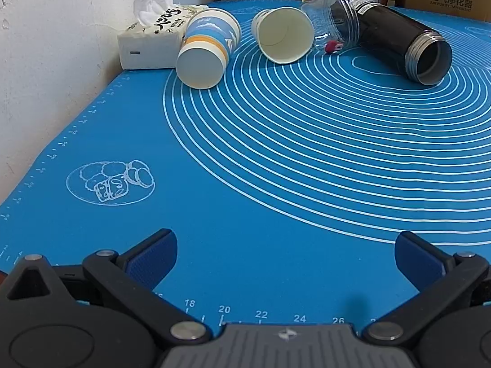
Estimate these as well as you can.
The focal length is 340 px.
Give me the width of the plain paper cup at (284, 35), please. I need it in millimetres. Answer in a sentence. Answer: The plain paper cup at (284, 35) has a width of 69 millimeters.
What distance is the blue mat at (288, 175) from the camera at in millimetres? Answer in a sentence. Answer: In this image, the depth of the blue mat at (288, 175) is roughly 241 millimeters.
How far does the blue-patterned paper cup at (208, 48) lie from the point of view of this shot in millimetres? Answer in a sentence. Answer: The depth at the blue-patterned paper cup at (208, 48) is 316 millimeters.
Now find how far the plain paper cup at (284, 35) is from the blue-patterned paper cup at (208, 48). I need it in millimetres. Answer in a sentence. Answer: Taking depth into account, the blue-patterned paper cup at (208, 48) and the plain paper cup at (284, 35) are 104 millimeters apart.
